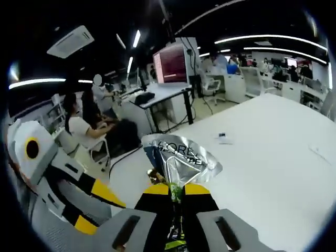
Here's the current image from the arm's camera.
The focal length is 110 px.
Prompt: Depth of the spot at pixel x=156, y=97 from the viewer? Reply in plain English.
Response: Looks like 18.0 inches.

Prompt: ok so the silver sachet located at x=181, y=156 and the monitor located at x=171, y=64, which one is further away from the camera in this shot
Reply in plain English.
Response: The monitor is more distant.

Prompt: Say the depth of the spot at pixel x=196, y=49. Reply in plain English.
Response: Depth: 141.6 inches.

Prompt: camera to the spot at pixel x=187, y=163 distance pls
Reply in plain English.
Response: Estimated at 4.4 inches.

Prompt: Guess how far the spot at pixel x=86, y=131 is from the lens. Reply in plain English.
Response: The depth is 32.3 inches.

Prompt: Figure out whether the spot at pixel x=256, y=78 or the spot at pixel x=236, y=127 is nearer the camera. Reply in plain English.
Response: The closer one is the spot at pixel x=236, y=127.

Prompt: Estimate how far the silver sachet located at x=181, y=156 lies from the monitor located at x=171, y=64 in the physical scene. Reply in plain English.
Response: It comes to 22.1 inches.

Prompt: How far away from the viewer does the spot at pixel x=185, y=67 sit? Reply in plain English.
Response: Somewhere near 17.4 inches.

